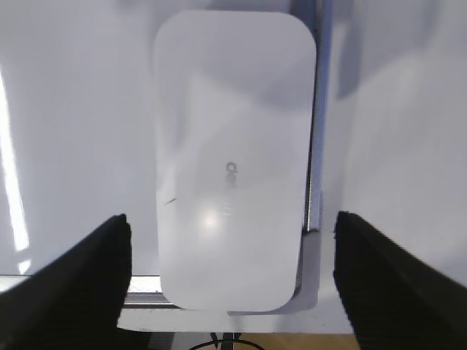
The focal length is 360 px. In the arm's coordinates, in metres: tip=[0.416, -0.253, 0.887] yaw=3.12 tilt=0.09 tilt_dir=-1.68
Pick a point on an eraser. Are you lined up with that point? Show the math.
Eraser: pixel (232, 156)
Where the gripper would land: (230, 205)
Gap right in the image ≈ 0.002 m
Gap up in the image ≈ 0.020 m
Image right, in the arm's axes = (cos(yaw), sin(yaw)) = (cos(3.12), sin(3.12)) = (-1.000, 0.022)
Image up, in the arm's axes = (-sin(yaw), cos(yaw)) = (-0.022, -1.000)
Move = gap right × image right + gap up × image up = 0.002 × (-1.000, 0.022) + 0.020 × (-0.022, -1.000) = (-0.002, -0.020) m
Target = tip + move = (0.416, -0.253) + (-0.002, -0.020) = (0.414, -0.273) m
Length of the move = √((-0.002)² + (-0.020)²) = 0.02010 m
Lined up (within 0.02 m)? 0.02010 ≥ 0.02, so no
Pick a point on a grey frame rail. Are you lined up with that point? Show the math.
Grey frame rail: pixel (320, 109)
Where the gripper would land: (230, 205)
Gap right in the image ≈ 0.043 m
Gap up in the image ≈ 0.031 m
Image right, in the arm's axes = (cos(yaw), sin(yaw)) = (cos(3.12), sin(3.12)) = (-1.000, 0.022)
Image up, in the arm's axes = (-sin(yaw), cos(yaw)) = (-0.022, -1.000)
Move = gap right × image right + gap up × image up = 0.043 × (-1.000, 0.022) + 0.031 × (-0.022, -1.000) = (-0.044, -0.030) m
Target = tip + move = (0.416, -0.253) + (-0.044, -0.030) = (0.372, -0.283) m
Length of the move = √((-0.044)² + (-0.030)²) = 0.053 m
Lined up (within 0.02 m)? 0.053 ≥ 0.02, so no
